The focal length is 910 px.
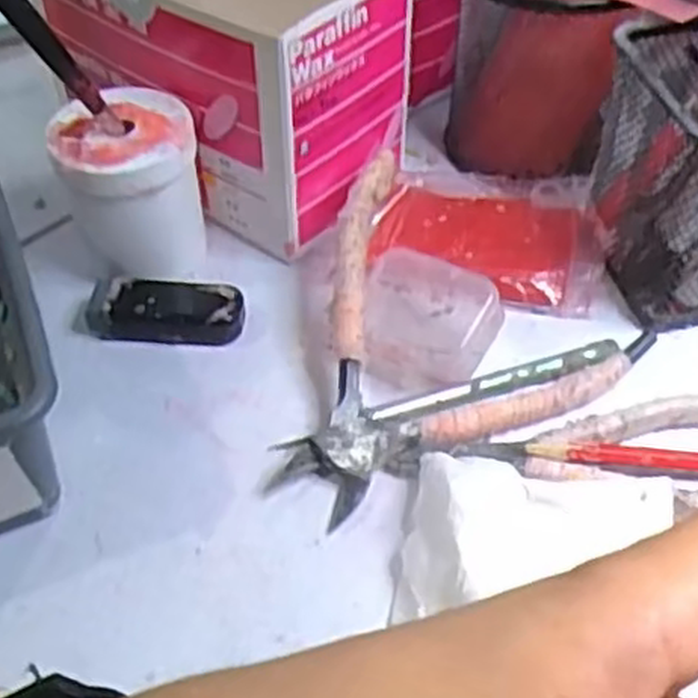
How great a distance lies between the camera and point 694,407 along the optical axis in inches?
12.93

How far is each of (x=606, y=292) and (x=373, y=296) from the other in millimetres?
99

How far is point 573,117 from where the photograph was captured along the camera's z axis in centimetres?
41.4

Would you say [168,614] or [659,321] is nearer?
[168,614]

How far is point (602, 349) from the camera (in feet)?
1.152

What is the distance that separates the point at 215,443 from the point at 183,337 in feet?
0.166

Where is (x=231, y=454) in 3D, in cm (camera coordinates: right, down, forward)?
(-4.2, 3.8, 33.2)

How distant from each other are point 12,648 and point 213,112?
210mm

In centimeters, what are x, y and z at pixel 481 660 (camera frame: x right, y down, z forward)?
(2.3, 5.5, 16.3)

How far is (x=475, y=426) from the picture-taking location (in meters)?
0.327

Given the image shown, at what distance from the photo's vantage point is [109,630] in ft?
0.929

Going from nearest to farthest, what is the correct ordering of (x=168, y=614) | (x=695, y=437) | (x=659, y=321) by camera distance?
1. (x=168, y=614)
2. (x=695, y=437)
3. (x=659, y=321)

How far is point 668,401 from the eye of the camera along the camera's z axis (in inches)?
12.95

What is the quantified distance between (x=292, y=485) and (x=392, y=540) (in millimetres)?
40

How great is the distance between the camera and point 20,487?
0.939 ft

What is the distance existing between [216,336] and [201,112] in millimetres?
90

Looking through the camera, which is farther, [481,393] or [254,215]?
[254,215]

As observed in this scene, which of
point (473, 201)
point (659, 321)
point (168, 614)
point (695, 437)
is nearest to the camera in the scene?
point (168, 614)

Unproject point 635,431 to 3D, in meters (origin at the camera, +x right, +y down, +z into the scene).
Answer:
(0.102, 0.029, 0.325)

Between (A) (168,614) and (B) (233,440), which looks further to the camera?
(B) (233,440)

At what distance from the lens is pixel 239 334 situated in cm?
36.7

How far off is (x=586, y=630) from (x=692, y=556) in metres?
0.027

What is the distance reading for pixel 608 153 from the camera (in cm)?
37.9
